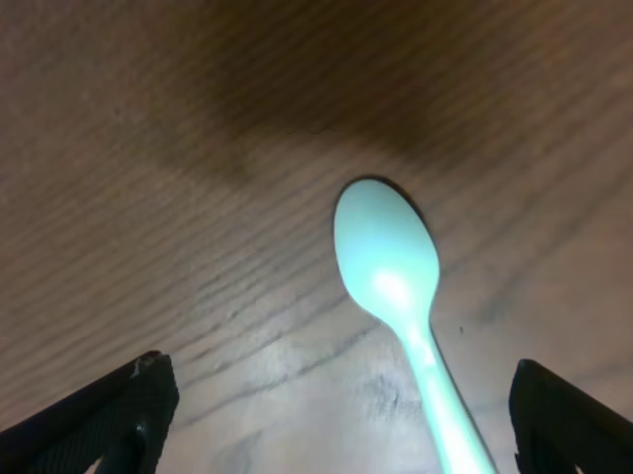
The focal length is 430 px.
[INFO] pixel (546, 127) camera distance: 138mm
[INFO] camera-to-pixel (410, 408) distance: 166mm
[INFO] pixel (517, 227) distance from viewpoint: 146mm
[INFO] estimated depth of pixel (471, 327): 156mm
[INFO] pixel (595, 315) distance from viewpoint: 153mm
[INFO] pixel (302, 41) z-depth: 136mm
